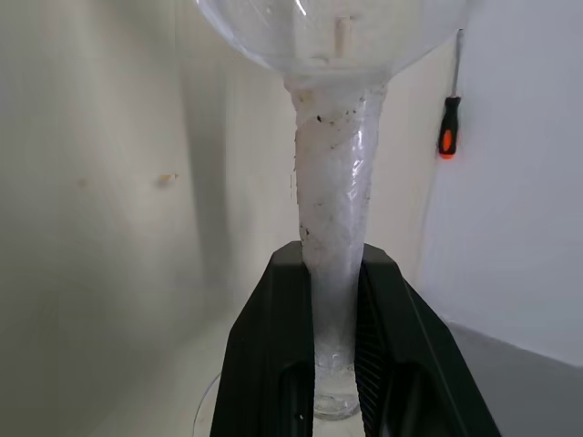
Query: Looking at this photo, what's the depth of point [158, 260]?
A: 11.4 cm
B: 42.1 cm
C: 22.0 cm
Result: A: 11.4 cm
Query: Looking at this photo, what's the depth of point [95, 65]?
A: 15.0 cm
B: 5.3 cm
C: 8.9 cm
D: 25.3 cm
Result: C: 8.9 cm
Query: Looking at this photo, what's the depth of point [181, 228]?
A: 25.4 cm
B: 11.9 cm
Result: B: 11.9 cm
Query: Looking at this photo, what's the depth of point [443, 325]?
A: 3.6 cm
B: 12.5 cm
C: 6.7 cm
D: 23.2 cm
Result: C: 6.7 cm
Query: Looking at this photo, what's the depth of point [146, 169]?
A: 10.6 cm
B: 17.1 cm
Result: A: 10.6 cm
